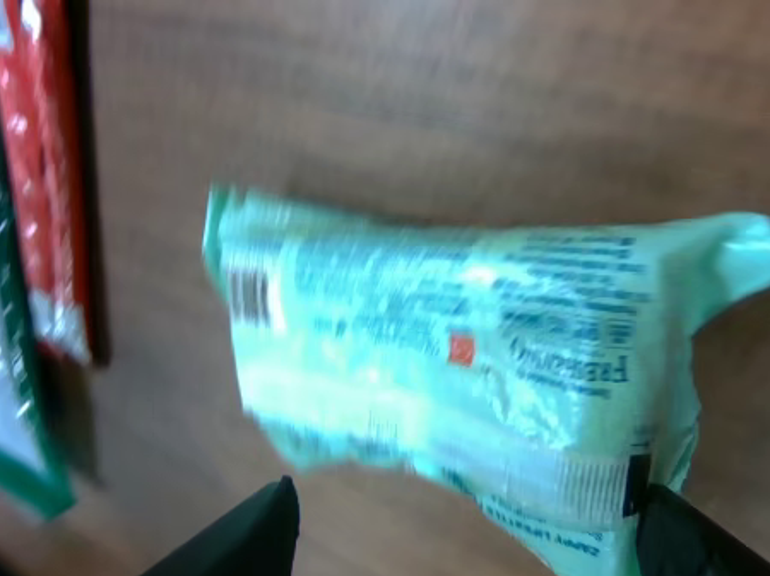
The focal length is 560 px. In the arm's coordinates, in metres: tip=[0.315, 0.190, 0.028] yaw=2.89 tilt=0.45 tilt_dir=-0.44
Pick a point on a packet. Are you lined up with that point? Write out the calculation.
Packet: at (462, 356)
Spot straight below the gripper: (479, 490)
Gap right in the picture: about -0.005 m
Gap up in the picture: about 0.023 m
Picture right, in the arm's axes = (cos(yaw), sin(yaw)) = (cos(2.89), sin(2.89)) = (-0.969, 0.249)
Picture up, in the arm's axes = (-sin(yaw), cos(yaw)) = (-0.249, -0.969)
Move = gap right * picture right + gap up * picture up = -0.005 * (-0.969, 0.249) + 0.023 * (-0.249, -0.969) = (-0.001, -0.024) m
Target = tip + move = (0.315, 0.190) + (-0.001, -0.024) = (0.314, 0.166) m
Length of the move = sqrt((-0.001)^2 + (-0.024)^2) = 0.024 m
Lined up (within 0.02 m)? 0.024 >= 0.02, so no
